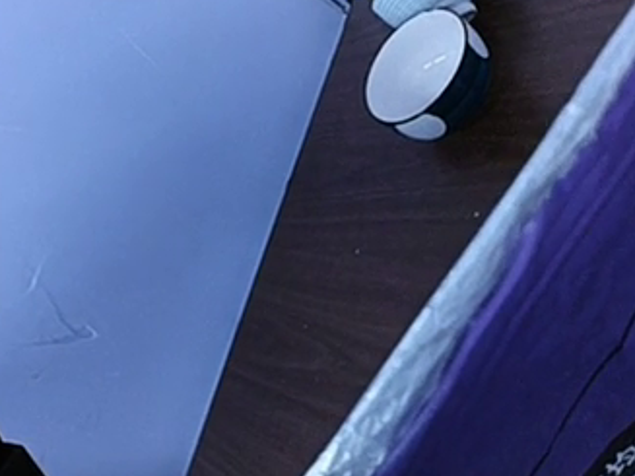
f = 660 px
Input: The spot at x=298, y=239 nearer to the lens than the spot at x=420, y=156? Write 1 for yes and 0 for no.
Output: 0
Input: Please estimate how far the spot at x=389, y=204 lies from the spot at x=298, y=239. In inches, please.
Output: 4.9 inches
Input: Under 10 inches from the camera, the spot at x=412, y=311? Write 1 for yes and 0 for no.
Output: 0
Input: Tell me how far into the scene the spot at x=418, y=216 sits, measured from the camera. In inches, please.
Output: 21.9 inches
